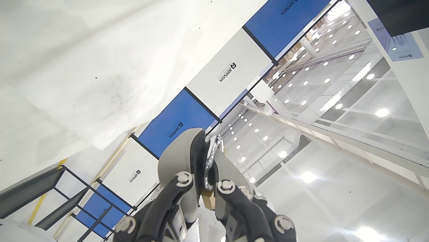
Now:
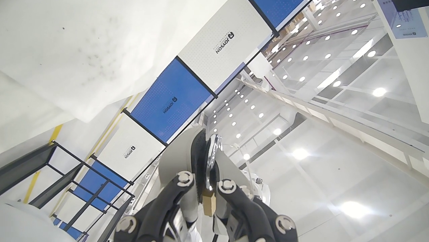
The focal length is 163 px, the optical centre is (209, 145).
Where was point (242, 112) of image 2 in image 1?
[247, 135]
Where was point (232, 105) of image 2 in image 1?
[236, 129]
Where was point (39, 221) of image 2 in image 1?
out of view
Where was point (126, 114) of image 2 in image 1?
[134, 139]
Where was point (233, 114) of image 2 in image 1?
[238, 138]
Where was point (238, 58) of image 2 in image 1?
[241, 85]
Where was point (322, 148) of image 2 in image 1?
[330, 170]
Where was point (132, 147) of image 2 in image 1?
[138, 171]
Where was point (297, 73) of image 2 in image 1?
[298, 97]
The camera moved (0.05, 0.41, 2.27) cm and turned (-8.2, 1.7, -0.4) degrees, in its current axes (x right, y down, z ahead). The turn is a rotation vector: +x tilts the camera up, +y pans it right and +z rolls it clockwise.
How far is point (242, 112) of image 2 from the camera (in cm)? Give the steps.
Same point in image 1: (247, 135)
Lens distortion: small
Without the rotation = (247, 135) rotated by (8.2, -1.7, 0.4) degrees = (243, 112)
Shift in x = 243 - 242 = 1 px, too small to triangulate
Depth ≈ 1155.9 cm
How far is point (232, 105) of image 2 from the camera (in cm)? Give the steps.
Same point in image 1: (236, 129)
Lens distortion: small
Without the rotation = (236, 129) rotated by (8.2, -1.7, 0.4) degrees = (232, 105)
Shift in x = 232 - 232 = 0 px, too small to triangulate
Depth ≈ 1240.3 cm
